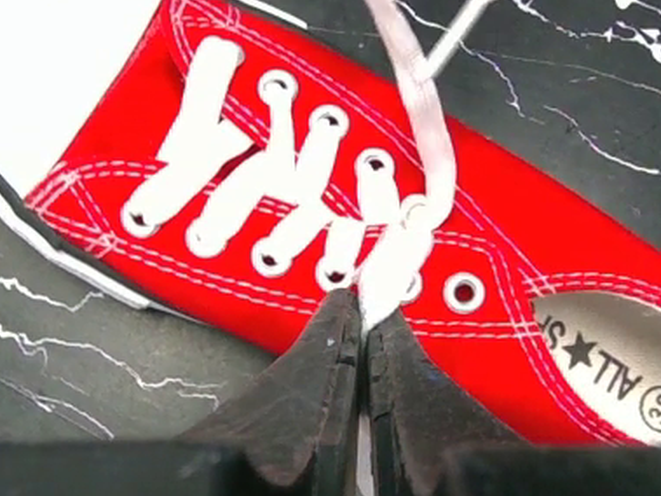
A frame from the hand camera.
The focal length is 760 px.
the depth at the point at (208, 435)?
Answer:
0.084 m
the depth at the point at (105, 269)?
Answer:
0.190 m
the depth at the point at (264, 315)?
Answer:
0.180 m
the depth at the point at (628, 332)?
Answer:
0.185 m
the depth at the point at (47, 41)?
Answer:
0.186 m
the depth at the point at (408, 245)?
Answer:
0.176 m
